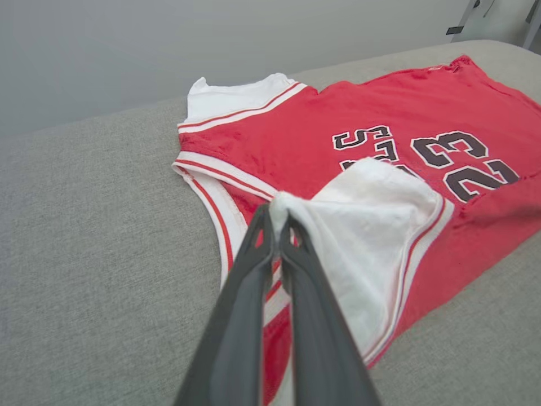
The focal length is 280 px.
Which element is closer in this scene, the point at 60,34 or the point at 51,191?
the point at 51,191

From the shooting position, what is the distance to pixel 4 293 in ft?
0.593

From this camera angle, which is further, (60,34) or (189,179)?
(60,34)

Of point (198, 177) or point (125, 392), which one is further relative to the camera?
point (198, 177)

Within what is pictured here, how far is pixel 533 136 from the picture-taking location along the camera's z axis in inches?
11.85

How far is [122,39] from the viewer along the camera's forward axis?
1.518ft

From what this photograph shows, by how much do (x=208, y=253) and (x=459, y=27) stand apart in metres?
0.966

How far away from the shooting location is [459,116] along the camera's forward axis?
312mm

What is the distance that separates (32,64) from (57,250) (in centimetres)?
43.7

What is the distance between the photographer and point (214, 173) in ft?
0.770

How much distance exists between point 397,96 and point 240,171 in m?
0.232

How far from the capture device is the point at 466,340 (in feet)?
0.583

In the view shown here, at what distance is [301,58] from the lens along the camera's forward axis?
2.075 feet

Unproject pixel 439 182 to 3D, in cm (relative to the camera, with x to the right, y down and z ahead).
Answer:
(15.3, -1.9, 24.7)

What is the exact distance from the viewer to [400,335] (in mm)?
177

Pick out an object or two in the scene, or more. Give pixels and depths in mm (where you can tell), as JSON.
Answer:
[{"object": "T-shirt", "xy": [384, 107], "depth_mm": 316}, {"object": "sleeve", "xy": [384, 226]}]

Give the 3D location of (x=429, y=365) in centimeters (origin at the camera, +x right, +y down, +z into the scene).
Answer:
(9.7, 10.0, 16.9)

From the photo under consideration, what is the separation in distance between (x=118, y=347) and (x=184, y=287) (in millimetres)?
51
